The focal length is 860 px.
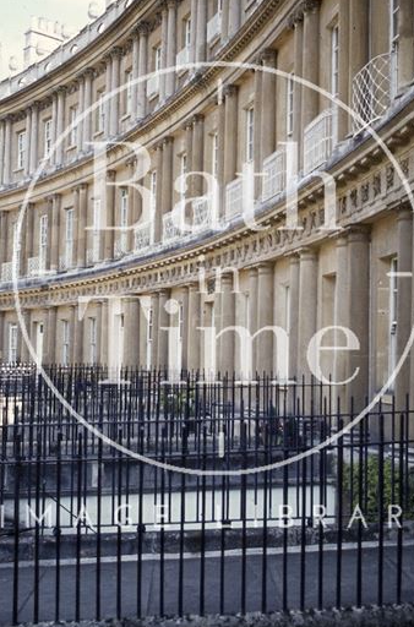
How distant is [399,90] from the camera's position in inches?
502

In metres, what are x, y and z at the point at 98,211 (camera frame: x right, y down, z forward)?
(-4.36, -4.11, 34.51)

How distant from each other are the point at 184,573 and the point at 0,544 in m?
1.79

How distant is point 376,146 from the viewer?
12929 millimetres

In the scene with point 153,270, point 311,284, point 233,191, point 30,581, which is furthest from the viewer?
point 153,270

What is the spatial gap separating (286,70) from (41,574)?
15.6m

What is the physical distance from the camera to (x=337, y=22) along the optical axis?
56.0ft

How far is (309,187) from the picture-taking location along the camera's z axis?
16.2 metres

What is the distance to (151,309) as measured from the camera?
29.3 meters

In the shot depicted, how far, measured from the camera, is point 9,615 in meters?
5.86

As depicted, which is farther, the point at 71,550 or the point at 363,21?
the point at 363,21

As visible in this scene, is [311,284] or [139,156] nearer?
[311,284]

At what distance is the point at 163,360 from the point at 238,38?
10827mm

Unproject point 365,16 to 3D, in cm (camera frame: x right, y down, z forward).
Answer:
(279, -522, 1494)

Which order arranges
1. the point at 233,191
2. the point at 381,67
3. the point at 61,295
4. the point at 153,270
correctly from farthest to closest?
the point at 61,295
the point at 153,270
the point at 233,191
the point at 381,67

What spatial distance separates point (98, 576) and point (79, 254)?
30.8 meters

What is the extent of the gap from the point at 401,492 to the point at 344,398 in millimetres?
8306

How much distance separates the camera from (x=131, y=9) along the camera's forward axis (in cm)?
3080

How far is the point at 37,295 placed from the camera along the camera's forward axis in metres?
37.9

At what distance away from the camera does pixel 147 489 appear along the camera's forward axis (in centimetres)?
1163

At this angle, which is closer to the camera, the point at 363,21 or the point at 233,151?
the point at 363,21

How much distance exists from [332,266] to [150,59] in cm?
1700

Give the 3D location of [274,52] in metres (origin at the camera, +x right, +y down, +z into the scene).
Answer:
(1.63, -6.27, 20.43)
